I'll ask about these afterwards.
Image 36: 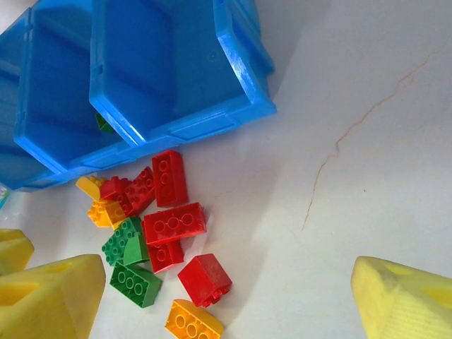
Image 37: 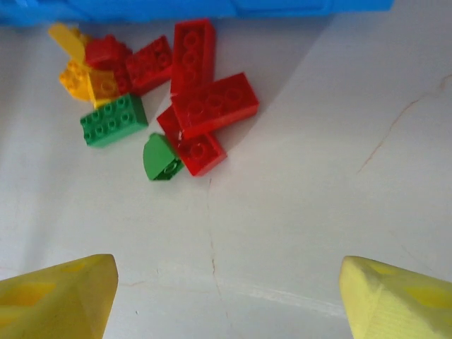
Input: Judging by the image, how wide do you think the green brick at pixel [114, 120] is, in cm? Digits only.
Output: 3.5
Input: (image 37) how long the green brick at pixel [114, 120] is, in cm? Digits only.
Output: 6.6
